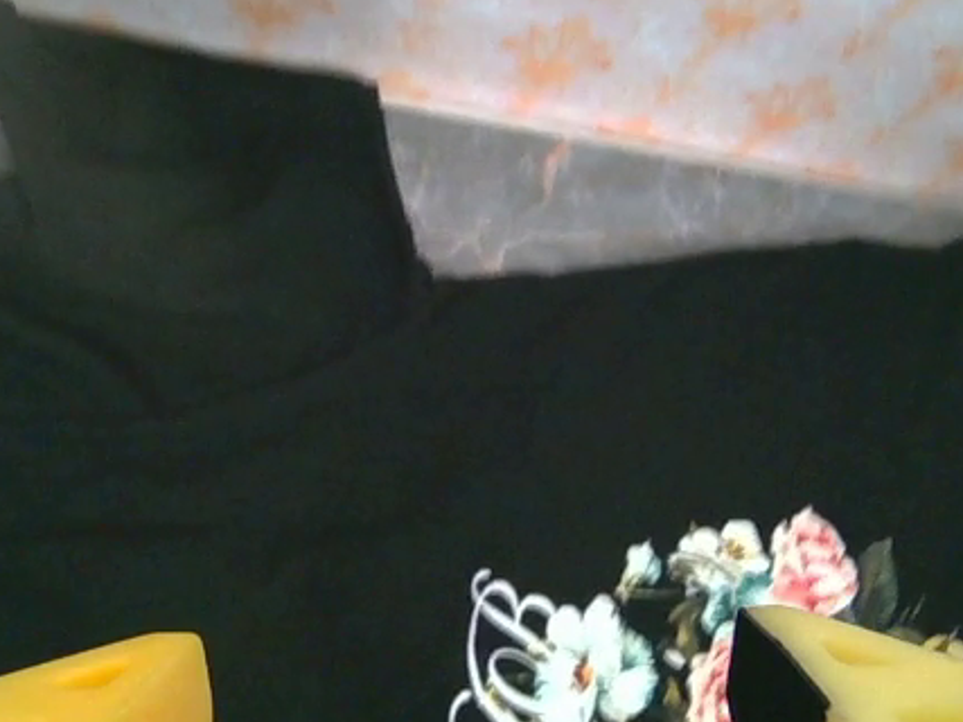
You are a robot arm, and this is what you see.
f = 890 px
Input: Exercise: find the lateral displacement from the fingertips to the t-shirt seen at <197, 438>. Use a full sentence.
Output: The arm's lateral step to align the jaws with the t-shirt seen at <197, 438> is 109 mm left.
Input: So how far away from us is the t-shirt seen at <197, 438> in this picture? Use a full sentence.
Output: The camera depth at the t-shirt seen at <197, 438> is 358 mm.
